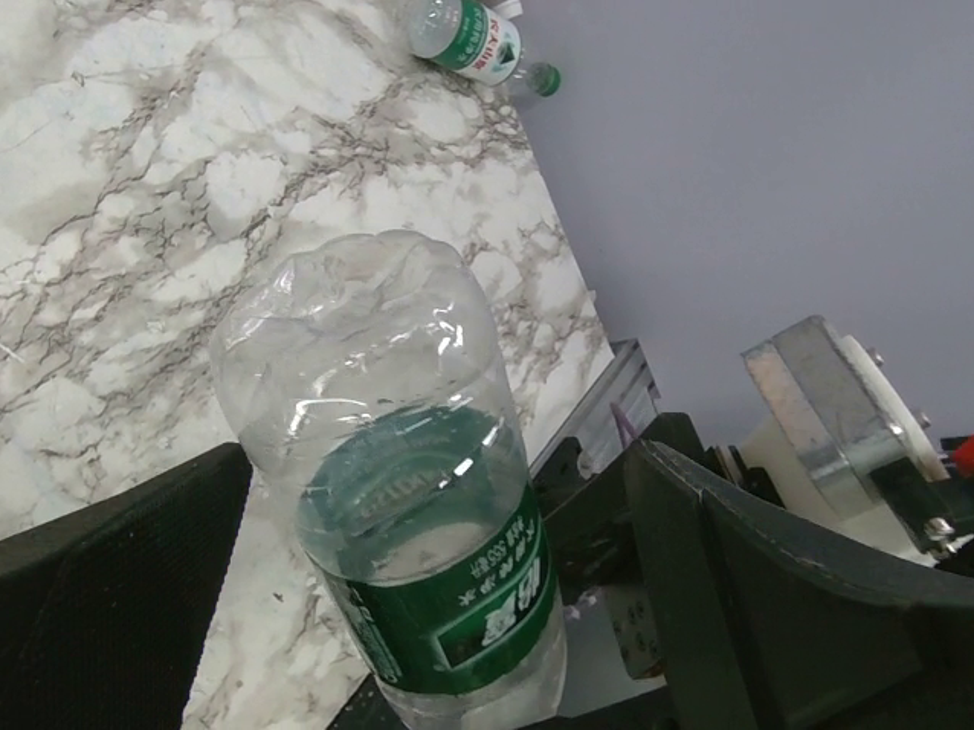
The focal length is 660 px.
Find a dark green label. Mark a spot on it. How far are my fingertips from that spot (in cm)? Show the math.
Where the fingertips would meet: at (434, 454), depth ≈ 14.9 cm
Dark green label: at (449, 626), depth ≈ 16.5 cm
Ahead = object depth − fingertip depth = 16.5 − 14.9 = 1.6 cm
Right of the fingertips ≈ 0.3 cm
Down from the fingertips ≈ 4.5 cm
Total distance = √(ahead² + right² + down²) = √(1.6² + 0.3² + 4.5²) = 4.8 cm
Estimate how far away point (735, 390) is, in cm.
81.5
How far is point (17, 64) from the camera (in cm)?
34.9
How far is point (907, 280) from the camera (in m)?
0.655
